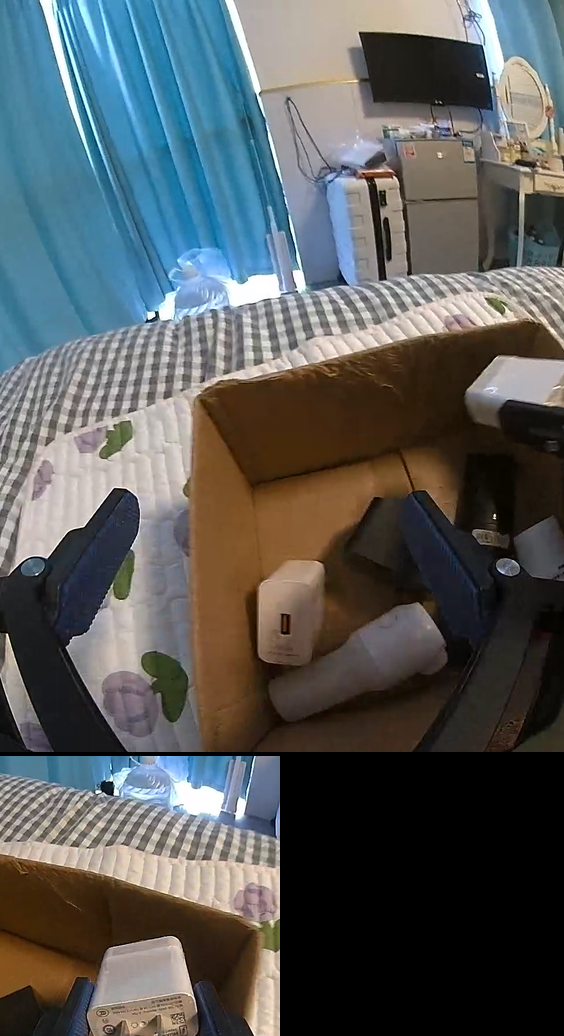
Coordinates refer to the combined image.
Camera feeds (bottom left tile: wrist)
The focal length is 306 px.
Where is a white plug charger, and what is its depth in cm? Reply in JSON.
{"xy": [144, 986], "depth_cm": 10.7}
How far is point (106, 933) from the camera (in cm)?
20.0
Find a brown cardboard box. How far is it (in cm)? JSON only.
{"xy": [46, 892], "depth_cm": 18.7}
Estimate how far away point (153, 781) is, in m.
1.338
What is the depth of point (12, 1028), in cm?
17.5
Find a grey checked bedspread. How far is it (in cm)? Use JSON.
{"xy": [46, 809], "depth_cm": 39.6}
